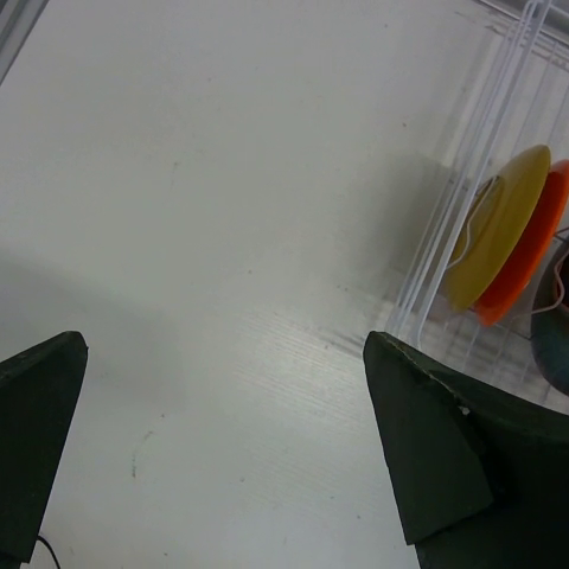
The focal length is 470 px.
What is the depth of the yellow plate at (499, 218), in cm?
34.9
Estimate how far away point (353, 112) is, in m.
0.46
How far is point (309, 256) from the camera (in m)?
0.44
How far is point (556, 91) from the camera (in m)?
0.49
